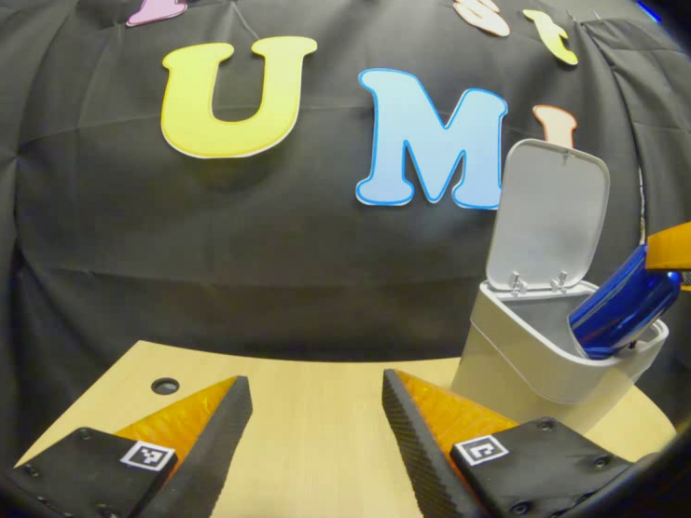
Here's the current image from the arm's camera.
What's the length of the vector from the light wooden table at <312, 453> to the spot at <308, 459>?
Somewhere around 0.015 meters.

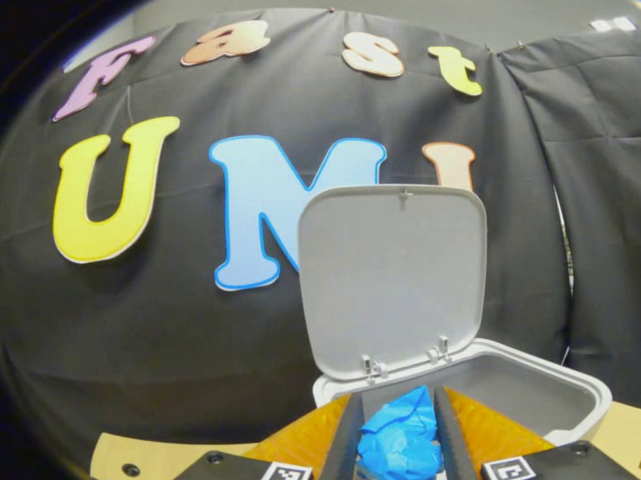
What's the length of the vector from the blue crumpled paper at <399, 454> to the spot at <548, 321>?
Somewhere around 0.905 meters.

